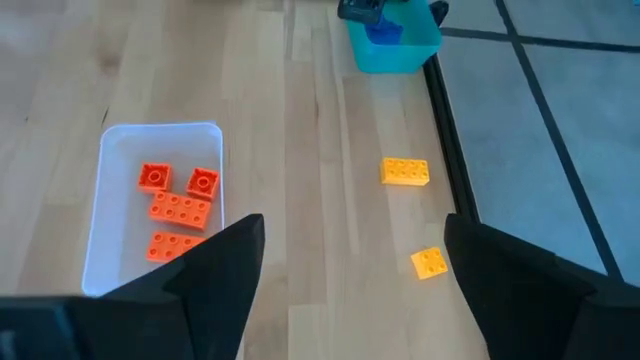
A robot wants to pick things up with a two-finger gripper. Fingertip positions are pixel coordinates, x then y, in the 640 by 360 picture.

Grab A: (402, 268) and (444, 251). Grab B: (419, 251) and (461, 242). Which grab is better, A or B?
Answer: A

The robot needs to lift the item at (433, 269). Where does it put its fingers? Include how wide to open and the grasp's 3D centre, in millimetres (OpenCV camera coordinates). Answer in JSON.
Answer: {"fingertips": [[412, 243], [440, 285]], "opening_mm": 63, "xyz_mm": [136, 109, 423]}

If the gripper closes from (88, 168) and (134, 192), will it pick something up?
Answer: Yes

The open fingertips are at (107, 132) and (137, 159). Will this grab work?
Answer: Yes

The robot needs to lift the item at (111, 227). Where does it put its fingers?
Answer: [[91, 175], [130, 182]]

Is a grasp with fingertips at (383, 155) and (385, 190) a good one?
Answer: Yes

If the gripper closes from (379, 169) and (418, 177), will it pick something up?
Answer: No

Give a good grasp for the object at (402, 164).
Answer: [[400, 157], [404, 191]]

